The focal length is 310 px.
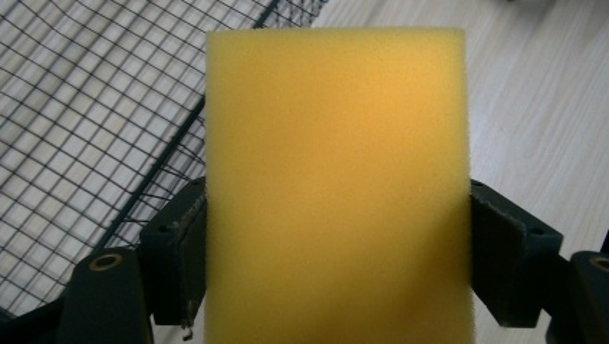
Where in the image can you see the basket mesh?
[79, 113]

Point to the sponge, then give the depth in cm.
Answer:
[338, 187], 7.6 cm

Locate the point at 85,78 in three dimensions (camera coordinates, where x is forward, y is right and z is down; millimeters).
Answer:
(207, -147, -63)

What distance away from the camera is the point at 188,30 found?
21.6cm

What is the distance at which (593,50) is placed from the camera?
0.765 feet

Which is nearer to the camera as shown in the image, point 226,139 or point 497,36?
point 226,139

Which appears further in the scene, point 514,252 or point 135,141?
point 135,141

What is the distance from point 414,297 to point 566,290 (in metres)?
0.03

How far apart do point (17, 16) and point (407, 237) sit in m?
0.28

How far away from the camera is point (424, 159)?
76 millimetres

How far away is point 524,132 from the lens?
0.22m

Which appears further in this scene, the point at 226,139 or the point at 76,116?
the point at 76,116

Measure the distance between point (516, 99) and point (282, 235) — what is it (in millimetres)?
227

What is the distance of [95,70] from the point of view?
0.683 ft

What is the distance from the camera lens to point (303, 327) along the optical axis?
77mm

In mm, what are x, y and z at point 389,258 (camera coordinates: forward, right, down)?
(76, 21, 21)

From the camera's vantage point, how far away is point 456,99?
0.253ft

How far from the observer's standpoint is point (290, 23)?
222mm
